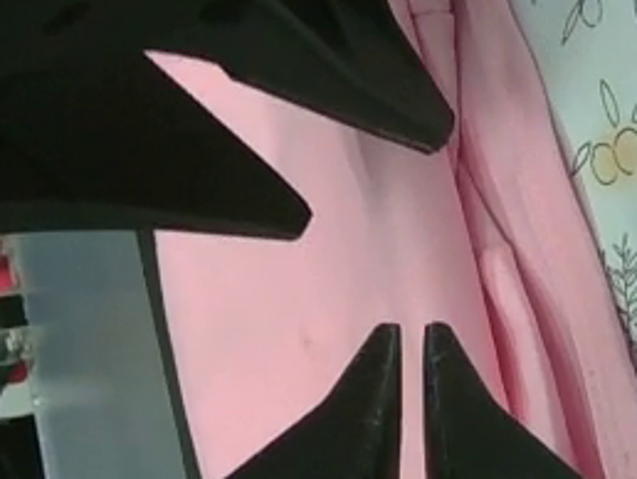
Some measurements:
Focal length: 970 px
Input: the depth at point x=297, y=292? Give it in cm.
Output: approximately 30.8 cm
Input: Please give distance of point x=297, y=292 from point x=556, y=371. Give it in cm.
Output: approximately 10.8 cm
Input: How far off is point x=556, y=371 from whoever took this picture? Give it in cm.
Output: approximately 22.0 cm
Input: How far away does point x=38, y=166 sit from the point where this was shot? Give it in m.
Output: approximately 0.184 m
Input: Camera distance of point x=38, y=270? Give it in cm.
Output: approximately 81.6 cm
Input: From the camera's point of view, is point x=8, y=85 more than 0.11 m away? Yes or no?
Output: yes
